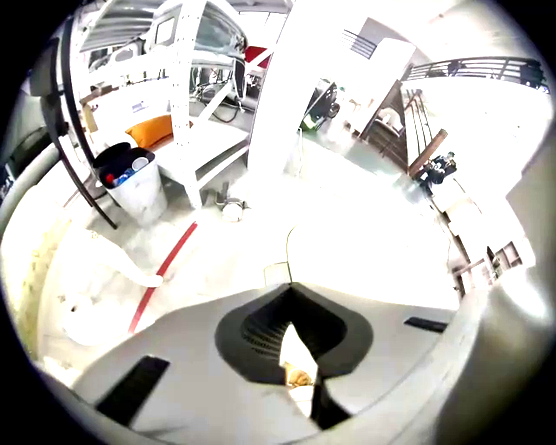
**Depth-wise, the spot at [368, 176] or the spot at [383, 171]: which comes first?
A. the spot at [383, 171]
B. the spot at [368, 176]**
B

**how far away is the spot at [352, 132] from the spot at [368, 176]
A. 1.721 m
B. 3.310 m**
A

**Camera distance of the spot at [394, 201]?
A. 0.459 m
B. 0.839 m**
B

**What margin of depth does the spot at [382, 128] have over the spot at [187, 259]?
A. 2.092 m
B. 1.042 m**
B

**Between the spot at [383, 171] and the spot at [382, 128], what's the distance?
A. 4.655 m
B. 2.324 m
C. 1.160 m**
C

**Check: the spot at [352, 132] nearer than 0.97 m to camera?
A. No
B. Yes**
A

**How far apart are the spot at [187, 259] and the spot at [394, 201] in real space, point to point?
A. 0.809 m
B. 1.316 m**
B

